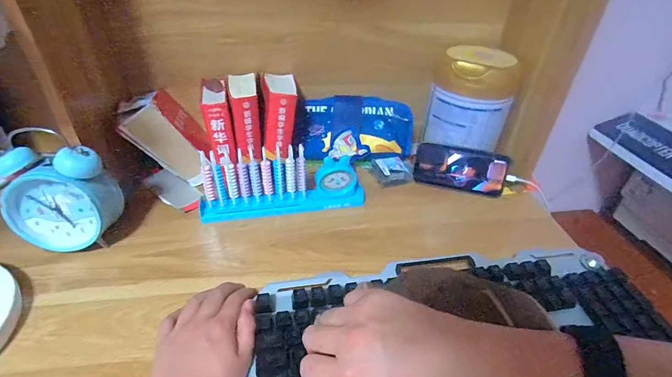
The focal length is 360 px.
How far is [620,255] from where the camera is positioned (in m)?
0.904

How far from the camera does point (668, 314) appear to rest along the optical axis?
0.831 m

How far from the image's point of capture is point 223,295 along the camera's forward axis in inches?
14.92

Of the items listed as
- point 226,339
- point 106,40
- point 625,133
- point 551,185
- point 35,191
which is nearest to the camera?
point 226,339

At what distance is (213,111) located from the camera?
516 mm

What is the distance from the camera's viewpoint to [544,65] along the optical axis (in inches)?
21.71

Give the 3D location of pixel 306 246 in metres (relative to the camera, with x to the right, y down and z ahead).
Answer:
(-0.041, 0.081, 0.498)

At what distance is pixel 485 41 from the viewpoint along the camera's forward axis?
641mm

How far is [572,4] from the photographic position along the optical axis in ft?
1.566

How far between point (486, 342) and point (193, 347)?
252mm

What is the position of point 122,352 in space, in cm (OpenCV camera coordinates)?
(-22.1, 16.9, 36.9)

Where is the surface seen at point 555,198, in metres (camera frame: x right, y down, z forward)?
(0.846, 0.040, 1.375)

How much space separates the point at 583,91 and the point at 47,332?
1463mm

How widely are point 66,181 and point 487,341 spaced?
468 millimetres

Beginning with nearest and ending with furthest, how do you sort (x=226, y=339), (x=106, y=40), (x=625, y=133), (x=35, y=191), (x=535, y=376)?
(x=535, y=376), (x=226, y=339), (x=35, y=191), (x=106, y=40), (x=625, y=133)

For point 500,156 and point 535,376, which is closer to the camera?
point 535,376

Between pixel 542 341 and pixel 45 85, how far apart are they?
554 millimetres

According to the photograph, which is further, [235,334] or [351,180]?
[351,180]

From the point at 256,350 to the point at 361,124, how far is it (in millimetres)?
412

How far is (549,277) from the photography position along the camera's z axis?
419 mm

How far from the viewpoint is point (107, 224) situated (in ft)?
1.527

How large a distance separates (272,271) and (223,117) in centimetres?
23.7

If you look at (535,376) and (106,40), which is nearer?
(535,376)
